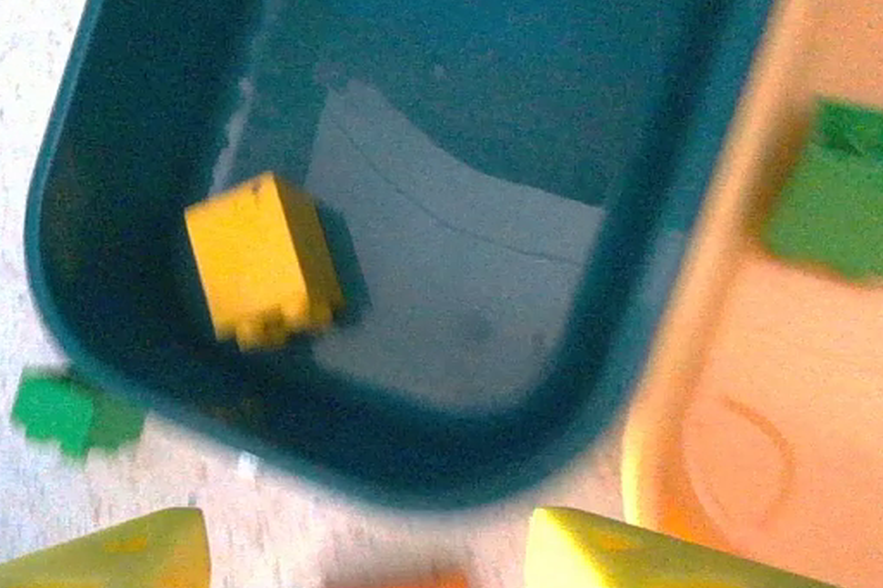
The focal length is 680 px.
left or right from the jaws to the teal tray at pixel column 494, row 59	Right
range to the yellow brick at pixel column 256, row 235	7.8 inches
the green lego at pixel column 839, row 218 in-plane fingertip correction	4.5 inches to the right / 0.6 inches up
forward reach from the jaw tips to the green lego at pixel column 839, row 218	3.3 inches
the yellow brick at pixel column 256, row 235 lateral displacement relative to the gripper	1.2 inches to the left
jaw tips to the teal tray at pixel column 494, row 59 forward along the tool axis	6.1 inches
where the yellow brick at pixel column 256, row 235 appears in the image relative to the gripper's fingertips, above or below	Above
